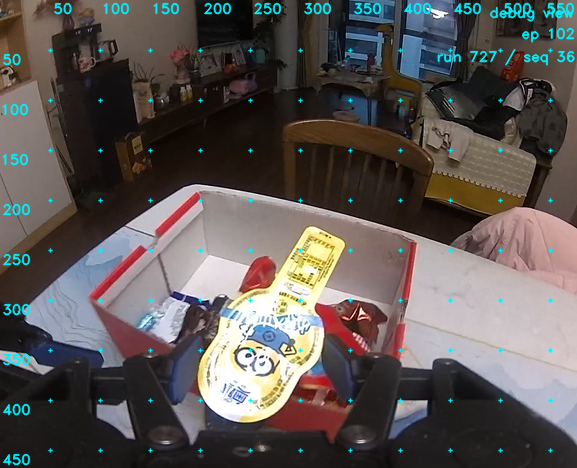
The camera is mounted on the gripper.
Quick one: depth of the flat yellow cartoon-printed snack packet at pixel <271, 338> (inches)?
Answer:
About 5.7 inches
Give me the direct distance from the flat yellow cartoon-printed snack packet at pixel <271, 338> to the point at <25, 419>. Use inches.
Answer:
About 4.4 inches
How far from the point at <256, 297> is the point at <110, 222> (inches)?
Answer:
About 79.8 inches
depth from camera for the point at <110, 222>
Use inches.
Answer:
About 73.0 inches
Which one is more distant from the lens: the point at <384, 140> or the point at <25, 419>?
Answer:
The point at <384, 140>
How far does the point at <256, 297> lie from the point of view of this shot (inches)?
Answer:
About 6.2 inches
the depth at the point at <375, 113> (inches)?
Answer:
About 148.5 inches
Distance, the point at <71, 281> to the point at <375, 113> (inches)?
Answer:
About 155.7 inches
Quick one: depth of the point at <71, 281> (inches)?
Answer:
About 17.0 inches
